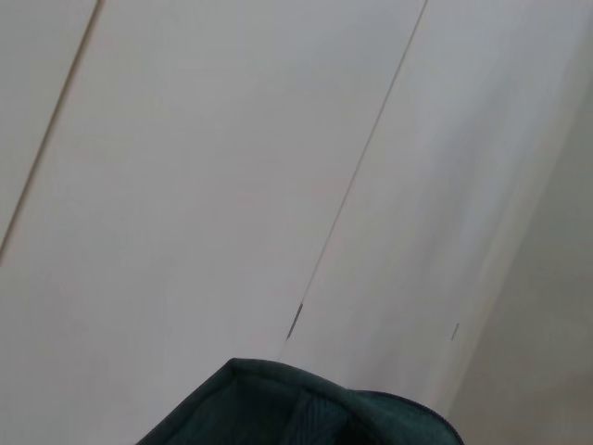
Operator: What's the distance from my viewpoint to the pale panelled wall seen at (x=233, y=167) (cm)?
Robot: 45.2 centimeters
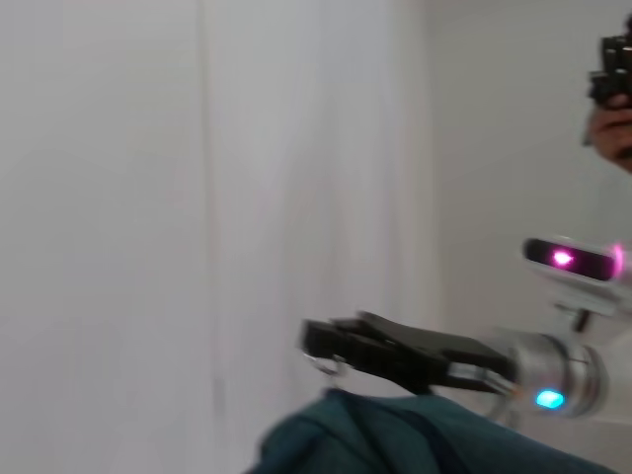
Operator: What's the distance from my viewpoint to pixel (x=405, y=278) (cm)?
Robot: 123.3 centimeters
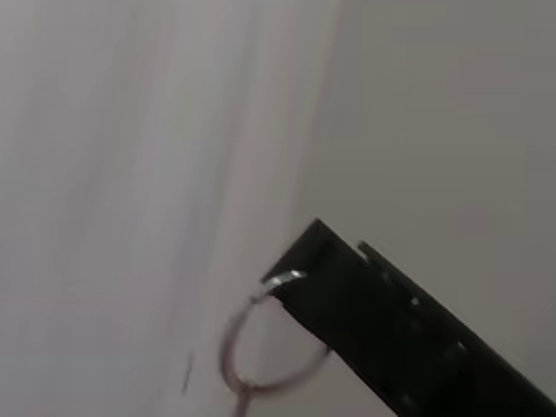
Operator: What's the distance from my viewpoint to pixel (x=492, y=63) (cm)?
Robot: 156.4 centimeters
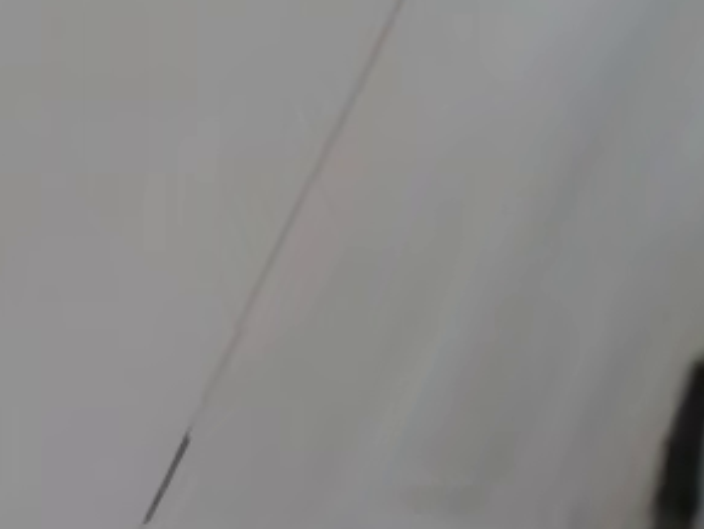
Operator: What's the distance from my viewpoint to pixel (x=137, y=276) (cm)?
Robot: 53.8 centimeters
